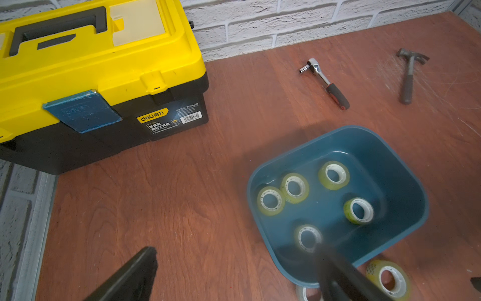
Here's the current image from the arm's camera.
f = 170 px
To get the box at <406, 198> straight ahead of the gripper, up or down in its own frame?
down
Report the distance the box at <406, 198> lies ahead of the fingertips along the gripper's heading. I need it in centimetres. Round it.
about 14 centimetres
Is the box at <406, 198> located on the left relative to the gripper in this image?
no
